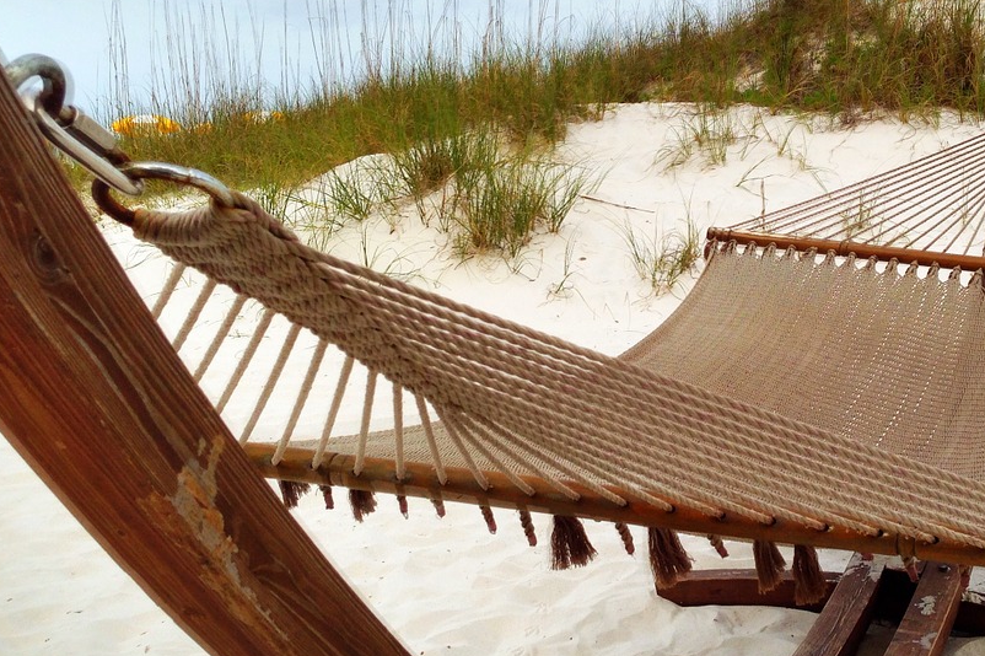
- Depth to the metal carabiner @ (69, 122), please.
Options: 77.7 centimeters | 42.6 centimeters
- 77.7 centimeters
